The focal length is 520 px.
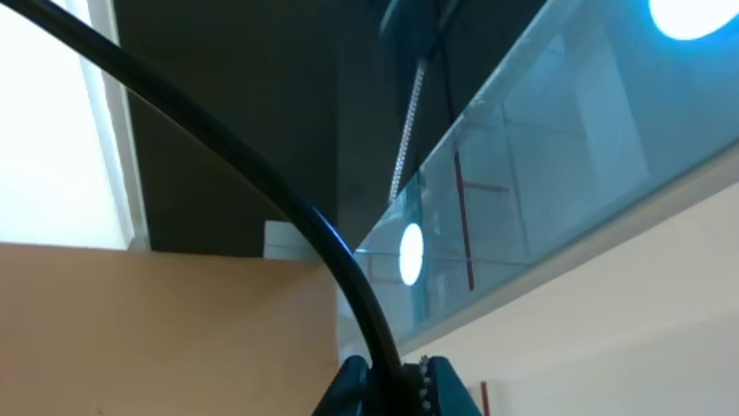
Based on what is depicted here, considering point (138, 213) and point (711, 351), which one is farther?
point (711, 351)

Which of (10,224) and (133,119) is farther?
(10,224)

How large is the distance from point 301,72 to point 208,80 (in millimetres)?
119

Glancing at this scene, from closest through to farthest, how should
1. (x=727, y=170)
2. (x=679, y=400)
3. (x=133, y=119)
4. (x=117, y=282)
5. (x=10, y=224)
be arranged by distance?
(x=133, y=119)
(x=727, y=170)
(x=10, y=224)
(x=117, y=282)
(x=679, y=400)

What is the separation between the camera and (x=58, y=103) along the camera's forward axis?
615 mm

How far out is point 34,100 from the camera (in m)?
0.608

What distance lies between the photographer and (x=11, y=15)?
0.493 meters

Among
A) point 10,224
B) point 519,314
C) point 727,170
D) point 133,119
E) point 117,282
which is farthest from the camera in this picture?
point 519,314

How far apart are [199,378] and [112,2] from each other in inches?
26.39

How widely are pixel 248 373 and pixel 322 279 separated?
232 mm

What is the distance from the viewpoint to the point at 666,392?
1735 millimetres

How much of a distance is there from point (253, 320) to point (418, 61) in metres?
0.618

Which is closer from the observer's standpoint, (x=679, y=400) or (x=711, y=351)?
(x=711, y=351)

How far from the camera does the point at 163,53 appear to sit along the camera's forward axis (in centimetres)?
62.7

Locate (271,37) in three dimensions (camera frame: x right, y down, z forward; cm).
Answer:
(-11.5, -20.1, 61.8)

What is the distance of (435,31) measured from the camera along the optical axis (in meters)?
0.623

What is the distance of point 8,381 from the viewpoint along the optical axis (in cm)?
88.8

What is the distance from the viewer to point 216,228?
103.4cm

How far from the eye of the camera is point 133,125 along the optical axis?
754 millimetres

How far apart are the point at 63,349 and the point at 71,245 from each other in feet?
0.637

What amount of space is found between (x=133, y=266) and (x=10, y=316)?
0.676 feet

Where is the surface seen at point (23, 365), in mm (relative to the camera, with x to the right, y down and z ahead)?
(-581, 265, 903)

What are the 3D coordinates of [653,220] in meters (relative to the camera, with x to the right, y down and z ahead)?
(0.536, 0.023, 0.947)
